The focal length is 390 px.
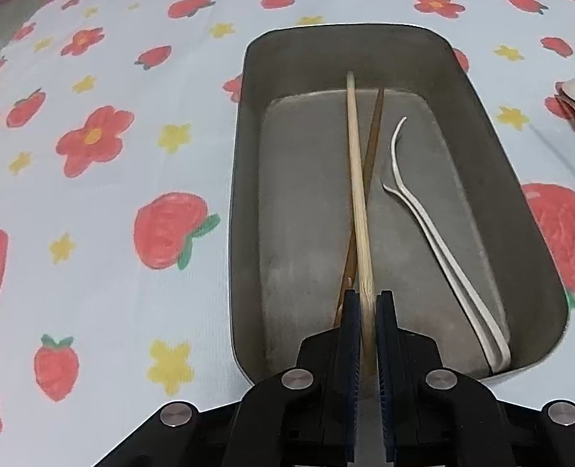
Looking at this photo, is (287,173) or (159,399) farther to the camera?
(287,173)

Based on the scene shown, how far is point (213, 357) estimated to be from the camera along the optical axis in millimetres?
178

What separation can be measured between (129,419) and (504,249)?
200 millimetres

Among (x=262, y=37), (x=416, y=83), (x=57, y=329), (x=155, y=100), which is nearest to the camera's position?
(x=57, y=329)

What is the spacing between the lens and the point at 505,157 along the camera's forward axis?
0.502 ft

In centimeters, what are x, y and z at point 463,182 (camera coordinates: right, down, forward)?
(10.0, -2.9, 20.7)

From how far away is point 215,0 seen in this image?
36.4 centimetres

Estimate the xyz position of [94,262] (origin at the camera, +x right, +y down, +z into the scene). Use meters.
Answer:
(-0.115, 0.018, 0.211)

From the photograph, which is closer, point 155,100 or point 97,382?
point 97,382

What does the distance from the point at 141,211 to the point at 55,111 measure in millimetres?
166

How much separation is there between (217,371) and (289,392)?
0.350 ft

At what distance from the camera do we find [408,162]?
0.22 meters

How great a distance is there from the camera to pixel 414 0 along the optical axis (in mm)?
333

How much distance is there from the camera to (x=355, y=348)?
9.3cm

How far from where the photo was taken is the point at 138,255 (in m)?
0.21

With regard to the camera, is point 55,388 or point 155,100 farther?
point 155,100

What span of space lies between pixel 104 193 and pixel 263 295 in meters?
0.13

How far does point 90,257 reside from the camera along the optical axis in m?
0.21

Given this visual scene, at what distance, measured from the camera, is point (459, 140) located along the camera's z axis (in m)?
0.20

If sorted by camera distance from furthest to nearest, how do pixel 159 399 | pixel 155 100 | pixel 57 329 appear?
1. pixel 155 100
2. pixel 57 329
3. pixel 159 399

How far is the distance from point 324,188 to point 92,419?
179mm

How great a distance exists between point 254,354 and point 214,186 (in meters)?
0.11

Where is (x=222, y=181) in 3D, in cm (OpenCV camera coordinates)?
(-3.9, -3.0, 23.0)
